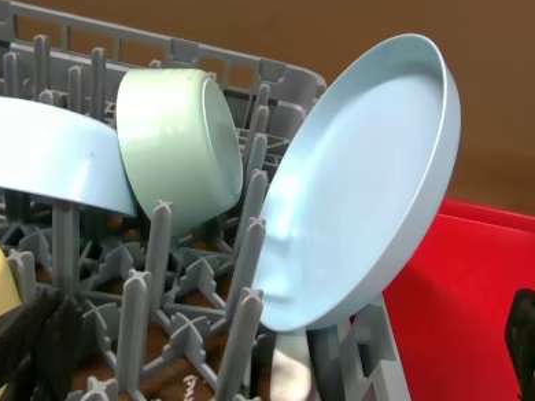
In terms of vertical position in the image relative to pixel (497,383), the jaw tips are further up.
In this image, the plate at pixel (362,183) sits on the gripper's right.
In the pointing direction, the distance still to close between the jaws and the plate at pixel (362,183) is 17 cm.
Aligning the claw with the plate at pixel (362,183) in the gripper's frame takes 4 cm to the right and 7 cm down.
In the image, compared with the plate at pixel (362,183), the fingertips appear lower.
